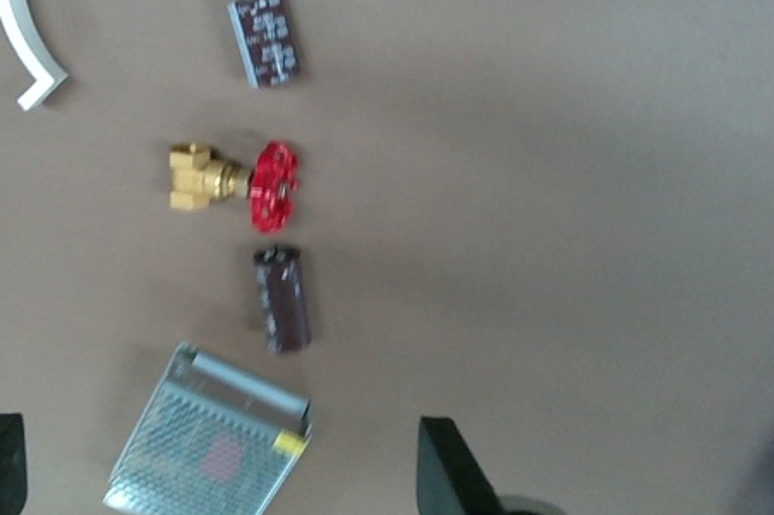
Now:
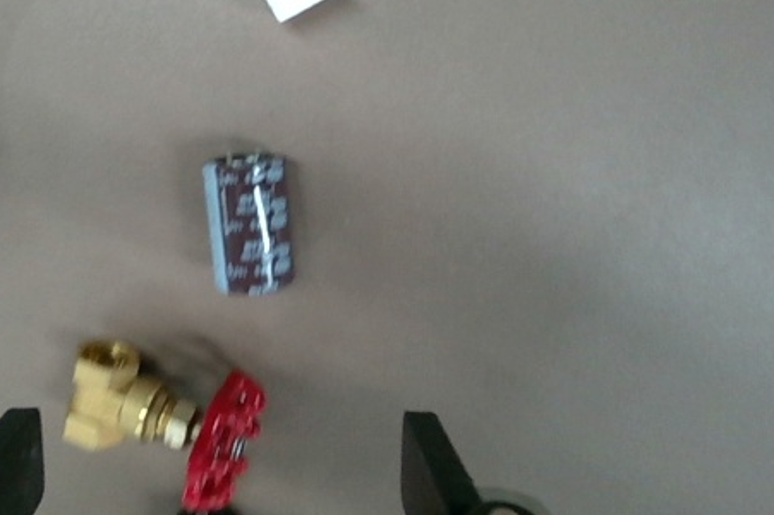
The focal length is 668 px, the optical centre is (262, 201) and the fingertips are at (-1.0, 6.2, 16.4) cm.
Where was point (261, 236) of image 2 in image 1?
[272, 43]
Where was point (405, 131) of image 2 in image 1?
out of view
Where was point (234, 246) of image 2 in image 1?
[255, 53]
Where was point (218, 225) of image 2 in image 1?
[243, 42]
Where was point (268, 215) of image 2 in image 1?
[274, 29]
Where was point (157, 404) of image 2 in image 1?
[226, 172]
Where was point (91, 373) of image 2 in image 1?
[181, 160]
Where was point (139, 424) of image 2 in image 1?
[217, 188]
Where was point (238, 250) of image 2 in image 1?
[259, 55]
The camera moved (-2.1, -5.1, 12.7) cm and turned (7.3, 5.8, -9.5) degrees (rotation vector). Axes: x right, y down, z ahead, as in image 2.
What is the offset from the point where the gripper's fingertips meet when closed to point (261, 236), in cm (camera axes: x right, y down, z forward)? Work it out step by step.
In image 1: (272, 43)
Lens distortion: small
With the camera's turn undone = (272, 43) rotated by (-7.3, -5.8, 9.5) degrees = (223, 128)
Shift in y = 128 − 236 = -108 px
Pixels from centre = 128 − 201 = -73 px
Depth = (focal length × move down − pixels from centre × move ahead) ÷ shift = (668 × (-5.1) − (-73) × 12.7) ÷ (-108) = (-3406.8 − (-927.1)) ÷ (-108) = -2479.7 ÷ (-108) = 23.0 cm
Right of the camera = (x − centre x) × depth ÷ focal length = (261 − 262) × 23.0 ÷ 668 = 0.0 cm
Down from the camera = (y − centre y) × depth ÷ focal length = (236 − 201) × 23.0 ÷ 668 = 1.2 cm
Offset = (right, down, depth) − fingertips = (0.0, 1.2, 23.0) − (-1.0, 6.2, 16.4) = (1.0, -5.0, 6.6) cm
Between the fingers? no
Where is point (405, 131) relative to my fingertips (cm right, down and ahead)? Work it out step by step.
In image 1: out of view, so can't triangulate
Depth ≈ 24.8 cm
Right of the camera = (x − centre x) × depth ÷ focal length = (405 − 262) × 24.8 ÷ 668 = 5.3 cm
Down from the camera = (y − centre y) × depth ÷ focal length = (131 − 201) × 24.8 ÷ 668 = -2.6 cm
Offset = (right, down, depth) − fingertips = (5.3, -2.6, 24.8) − (-1.0, 6.2, 16.4) = (6.3, -8.8, 8.4) cm
Between the fingers? no
